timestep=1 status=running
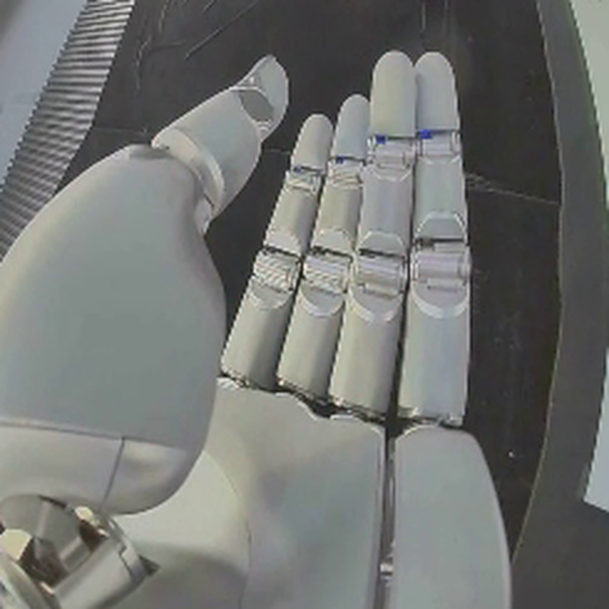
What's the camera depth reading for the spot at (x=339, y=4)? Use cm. 82.5 centimeters
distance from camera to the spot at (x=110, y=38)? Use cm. 102.3 centimeters
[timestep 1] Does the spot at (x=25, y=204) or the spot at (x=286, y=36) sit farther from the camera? The spot at (x=25, y=204)
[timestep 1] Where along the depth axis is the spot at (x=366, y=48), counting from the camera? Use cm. 80.5 centimeters
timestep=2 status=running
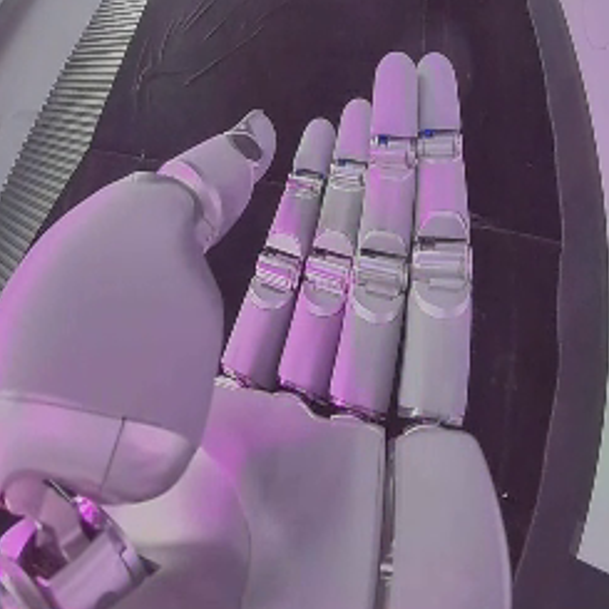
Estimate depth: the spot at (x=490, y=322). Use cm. 72.9 centimeters
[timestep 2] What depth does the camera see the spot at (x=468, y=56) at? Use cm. 80.1 centimeters
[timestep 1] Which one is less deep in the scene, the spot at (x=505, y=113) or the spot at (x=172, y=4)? The spot at (x=505, y=113)
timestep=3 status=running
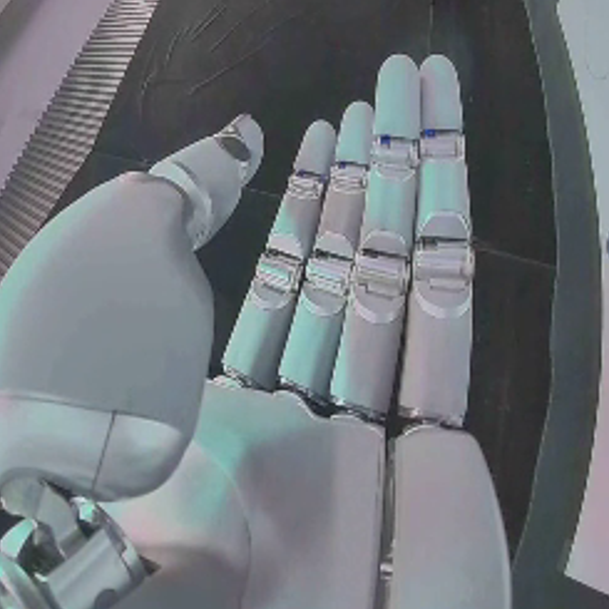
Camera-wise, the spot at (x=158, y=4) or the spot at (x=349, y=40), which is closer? The spot at (x=349, y=40)
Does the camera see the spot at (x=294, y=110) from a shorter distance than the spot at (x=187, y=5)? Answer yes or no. Yes
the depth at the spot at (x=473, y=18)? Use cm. 85.4 centimeters
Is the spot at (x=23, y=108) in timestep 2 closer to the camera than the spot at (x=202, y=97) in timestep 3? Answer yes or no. No
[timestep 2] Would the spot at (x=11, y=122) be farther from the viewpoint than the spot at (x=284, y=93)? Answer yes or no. Yes
